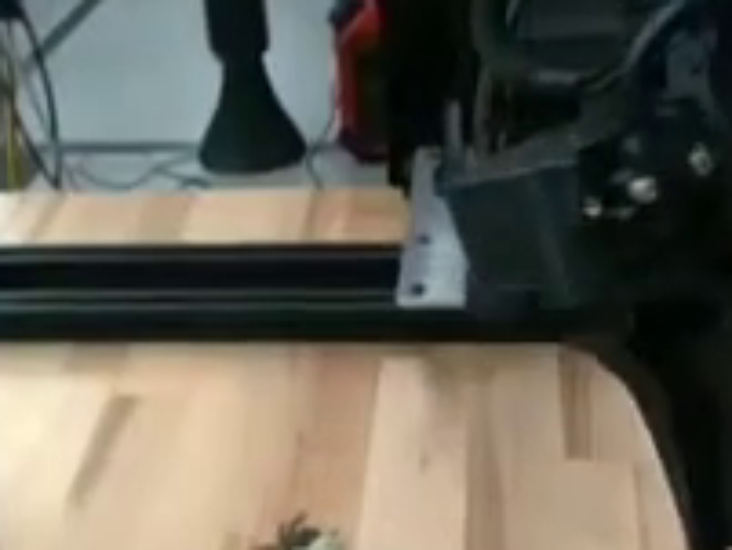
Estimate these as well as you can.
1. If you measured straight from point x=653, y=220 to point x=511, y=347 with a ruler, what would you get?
approx. 322 mm
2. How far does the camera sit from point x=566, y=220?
approx. 283 mm
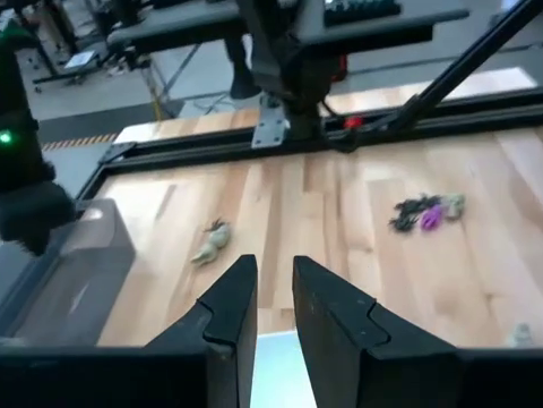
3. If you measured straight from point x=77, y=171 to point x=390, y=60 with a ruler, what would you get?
approx. 2364 mm
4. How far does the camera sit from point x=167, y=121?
approx. 762 mm
